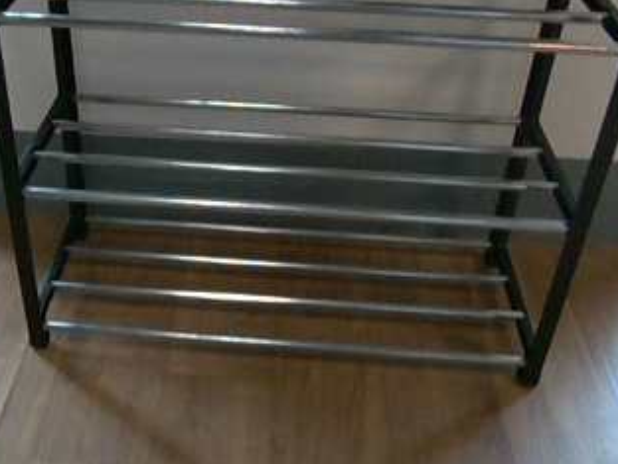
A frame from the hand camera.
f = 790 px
1. Find which of point (583, 212) and point (557, 346) lies farther from the camera.
point (557, 346)
2. Depth to point (573, 461), please.
28.6 in
3. At what distance from the camera does point (174, 372) appear?
30.0 in
4. How much distance separates the camera from point (378, 364)?
31.4 in
5. Looking at this photo, what's the depth of point (536, 79)?
32.9 in
6. Where along the depth axis is point (186, 443), counting from the camera?
27.7 in
7. Judging from the image, how far is point (573, 461) from point (557, 346)?
5.4 in
8. How far apart are point (378, 364) and point (186, 443) in real space, point to point?
8.1 in
